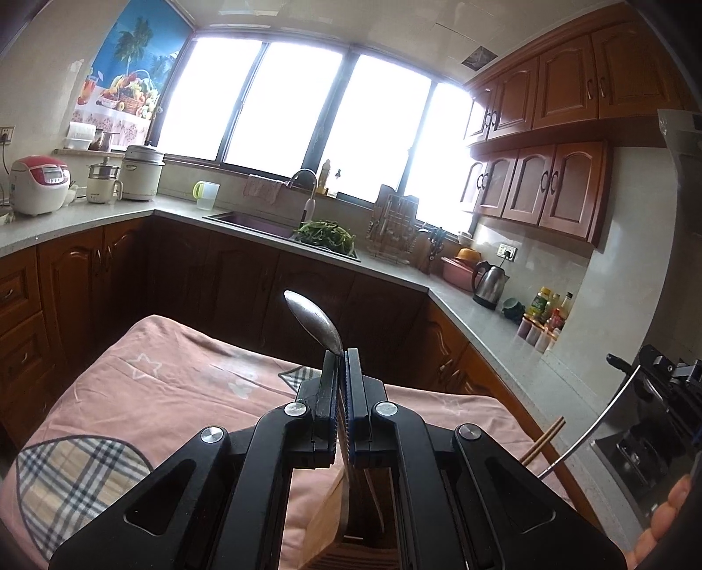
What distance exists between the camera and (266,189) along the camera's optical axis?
1.591m

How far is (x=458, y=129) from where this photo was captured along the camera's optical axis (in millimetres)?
1618

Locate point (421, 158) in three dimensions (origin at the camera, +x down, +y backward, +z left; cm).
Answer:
(-95.1, -177.5, -61.6)

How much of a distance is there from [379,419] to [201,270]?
1.316 meters

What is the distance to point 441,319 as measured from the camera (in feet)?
3.446

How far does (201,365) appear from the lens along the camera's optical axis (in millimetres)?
384

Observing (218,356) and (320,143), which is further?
(320,143)

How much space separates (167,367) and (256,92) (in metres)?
2.025

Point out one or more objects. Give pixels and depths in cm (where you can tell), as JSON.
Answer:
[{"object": "chopstick", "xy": [541, 440]}, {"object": "metal spoon", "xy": [313, 322]}, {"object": "metal blade", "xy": [589, 432]}, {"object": "wooden utensil holder", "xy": [332, 518]}, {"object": "sink", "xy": [255, 219], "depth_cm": 154.5}, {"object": "stove", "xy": [635, 438]}]

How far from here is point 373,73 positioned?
5.096 feet

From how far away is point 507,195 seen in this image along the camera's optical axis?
1.140 metres

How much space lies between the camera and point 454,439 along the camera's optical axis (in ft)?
0.206

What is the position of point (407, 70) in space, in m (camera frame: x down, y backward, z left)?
(-1.658, -1.521, -0.530)

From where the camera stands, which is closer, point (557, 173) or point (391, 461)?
point (391, 461)

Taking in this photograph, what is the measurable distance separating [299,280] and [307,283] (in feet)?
0.131

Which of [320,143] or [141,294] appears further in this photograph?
[320,143]

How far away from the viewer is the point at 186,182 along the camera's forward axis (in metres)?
1.562

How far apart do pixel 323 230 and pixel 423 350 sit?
0.795 m
